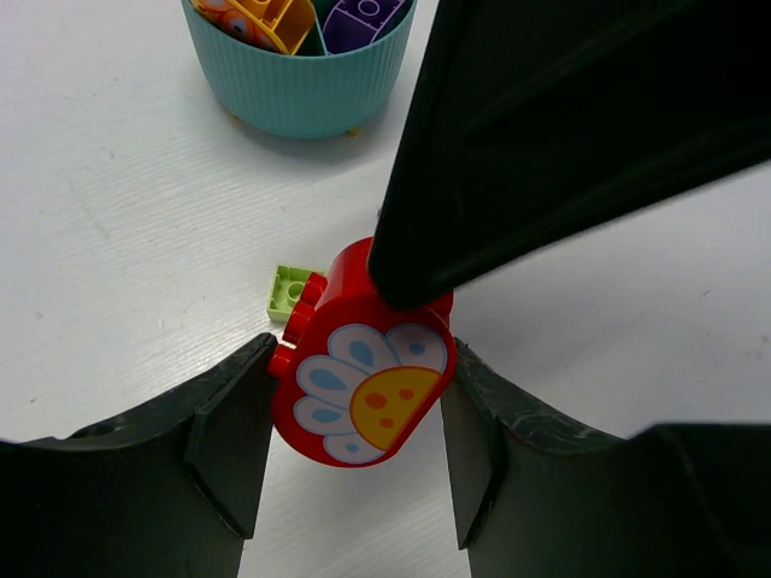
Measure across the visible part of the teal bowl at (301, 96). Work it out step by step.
True span ~ 12.9 cm
Opposite edges: (202, 69), (399, 69)
Span in the image = 399 - 202 = 197 px
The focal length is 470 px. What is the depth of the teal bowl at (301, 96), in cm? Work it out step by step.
Distance from the camera = focal length * true span / span in the image = 470 * 12.9 / 197 = 30.8 cm
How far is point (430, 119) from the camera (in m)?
0.078
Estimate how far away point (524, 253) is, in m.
0.081
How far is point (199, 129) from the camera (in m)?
0.347
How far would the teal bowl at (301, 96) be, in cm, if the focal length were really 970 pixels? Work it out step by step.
Distance from the camera = focal length * true span / span in the image = 970 * 12.9 / 197 = 63.5 cm
